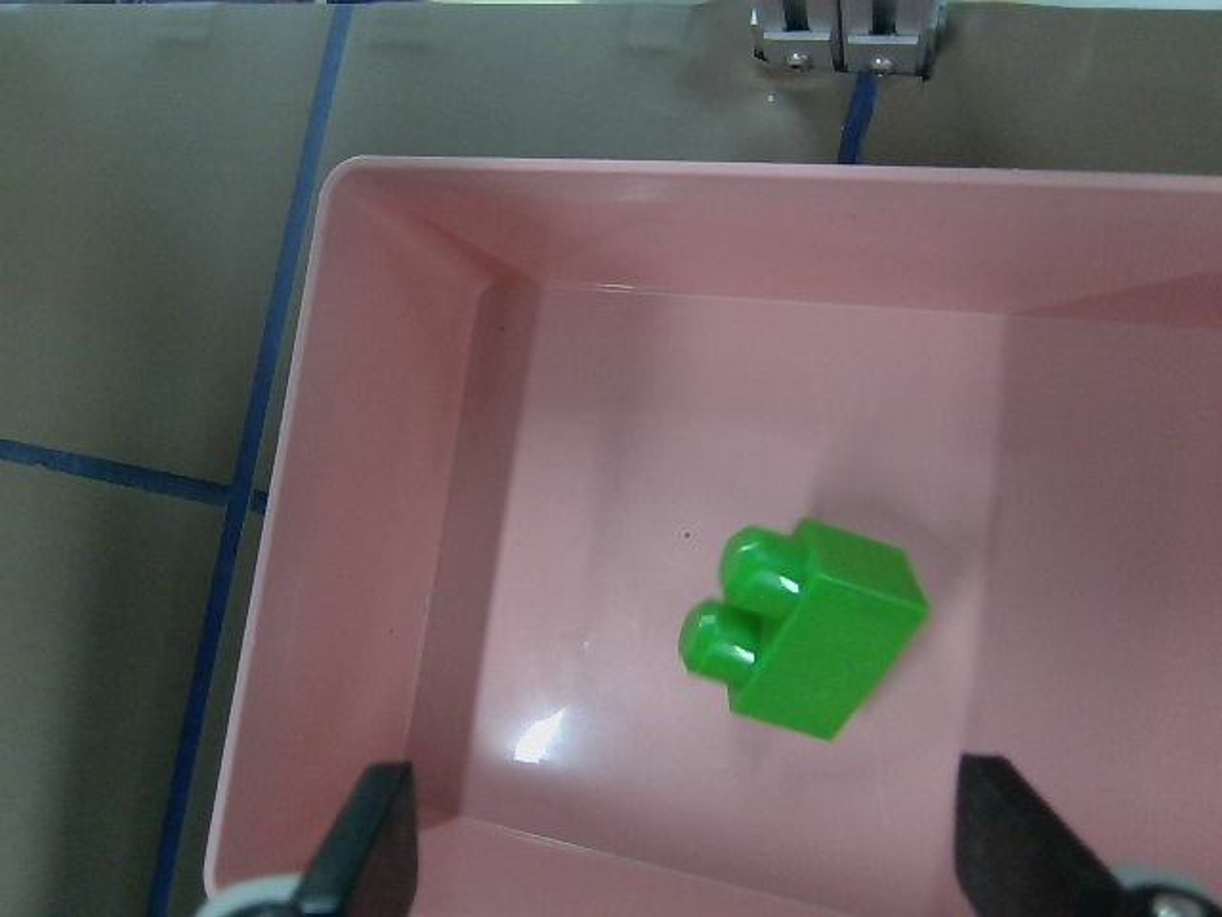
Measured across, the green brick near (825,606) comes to 6 centimeters.
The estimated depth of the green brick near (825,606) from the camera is 28 centimeters.
